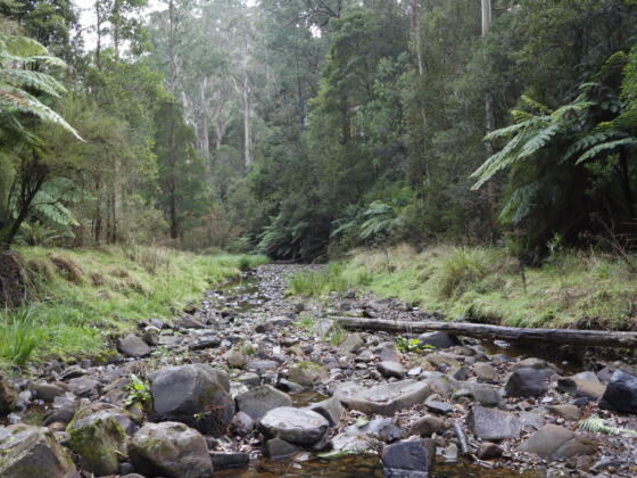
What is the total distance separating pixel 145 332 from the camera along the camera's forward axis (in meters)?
6.62

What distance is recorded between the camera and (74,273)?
769cm

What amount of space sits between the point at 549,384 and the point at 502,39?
9385 millimetres

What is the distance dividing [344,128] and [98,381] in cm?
2097

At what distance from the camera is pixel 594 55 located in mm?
8095

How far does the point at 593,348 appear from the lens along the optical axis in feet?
15.9

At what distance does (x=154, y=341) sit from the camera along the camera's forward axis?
250 inches

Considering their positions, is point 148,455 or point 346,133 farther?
point 346,133

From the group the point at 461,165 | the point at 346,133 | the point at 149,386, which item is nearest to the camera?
the point at 149,386

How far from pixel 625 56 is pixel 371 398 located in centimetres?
621

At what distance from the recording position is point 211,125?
4212cm

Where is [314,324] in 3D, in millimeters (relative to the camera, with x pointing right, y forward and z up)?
(-61, 7305, -1299)

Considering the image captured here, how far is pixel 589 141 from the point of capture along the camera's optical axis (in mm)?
6550

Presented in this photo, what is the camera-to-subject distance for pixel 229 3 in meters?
40.7

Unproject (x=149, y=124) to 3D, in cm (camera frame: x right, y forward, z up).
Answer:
(-707, 2015, 478)

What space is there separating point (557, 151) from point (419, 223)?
697 cm

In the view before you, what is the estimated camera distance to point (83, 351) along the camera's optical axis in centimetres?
551

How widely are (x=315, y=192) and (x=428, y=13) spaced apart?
10.1 m

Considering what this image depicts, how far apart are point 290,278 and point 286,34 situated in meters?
21.8

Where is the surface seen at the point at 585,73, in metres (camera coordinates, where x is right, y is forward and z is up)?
(4.49, 8.16, 2.78)

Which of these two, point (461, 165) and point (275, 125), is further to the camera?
point (275, 125)

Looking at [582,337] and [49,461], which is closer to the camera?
[49,461]

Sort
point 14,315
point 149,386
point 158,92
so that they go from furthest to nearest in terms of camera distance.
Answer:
point 158,92, point 14,315, point 149,386
